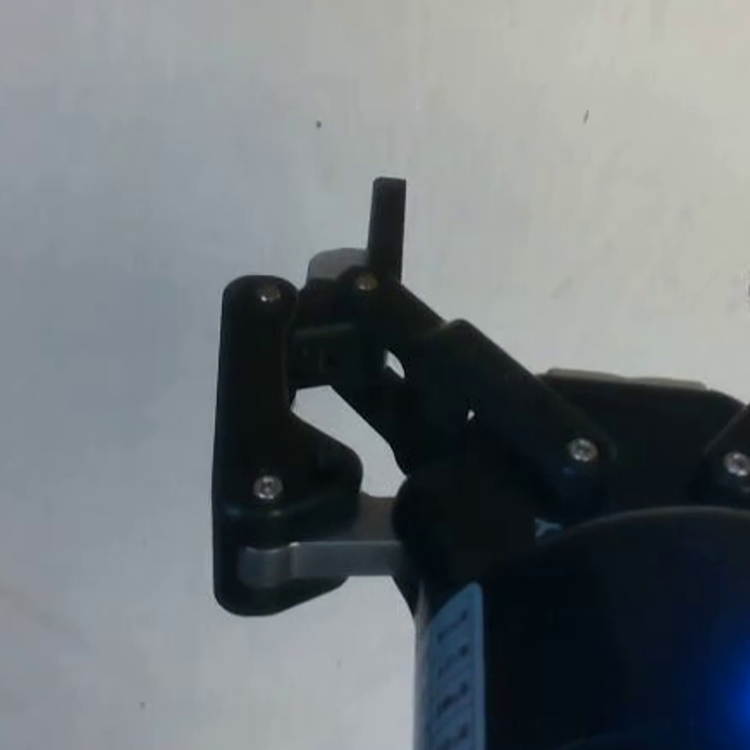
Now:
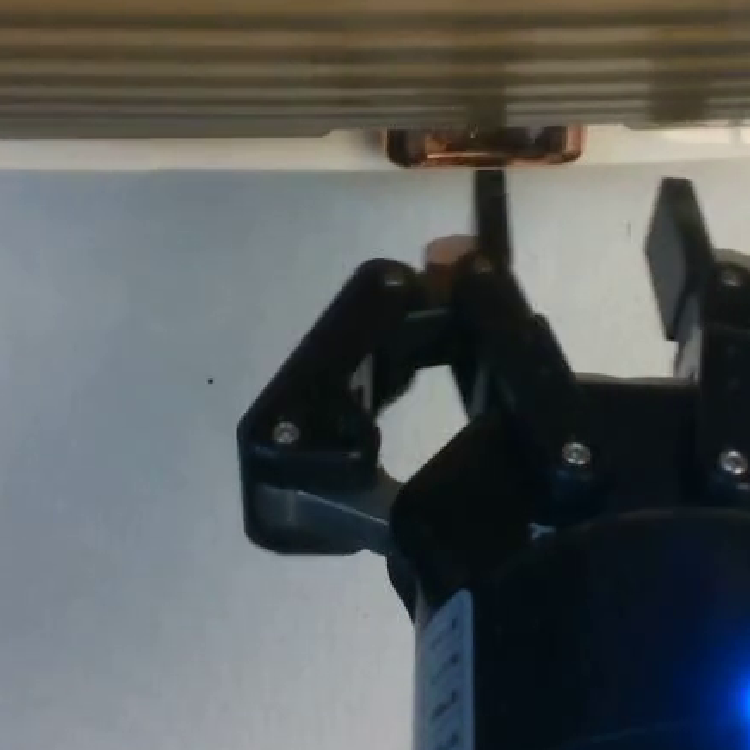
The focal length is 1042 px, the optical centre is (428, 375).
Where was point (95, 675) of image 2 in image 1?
[204, 401]
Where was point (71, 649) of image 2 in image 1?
[184, 376]
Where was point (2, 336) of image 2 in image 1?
[134, 75]
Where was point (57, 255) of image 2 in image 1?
out of view
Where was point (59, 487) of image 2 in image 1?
[179, 224]
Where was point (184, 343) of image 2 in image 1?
[298, 89]
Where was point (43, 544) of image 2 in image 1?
[163, 277]
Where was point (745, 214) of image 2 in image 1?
out of view
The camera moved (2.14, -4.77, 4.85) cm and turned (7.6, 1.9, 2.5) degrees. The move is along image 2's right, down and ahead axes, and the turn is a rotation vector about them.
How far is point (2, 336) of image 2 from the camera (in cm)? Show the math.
Match in image 1: (134, 75)
Lens distortion: small
With the camera's turn undone = (134, 75) rotated by (-7.6, -1.9, -2.5) degrees = (95, 231)
Parallax in y = 231 - 336 = -105 px
Pixels from centre = 231 - 375 = -144 px
Depth = (focal length * move down - pixels from centre * move ahead) / parallax = (1042 * (-4.77) - (-144) * 4.85) / (-105) = (-4970.34 - (-698.4)) / (-105) = -4271.94 / (-105) = 40.7 cm
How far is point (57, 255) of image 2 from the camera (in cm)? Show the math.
Match in image 1: out of view, so can't triangulate
Estimated depth: about 40.1 cm
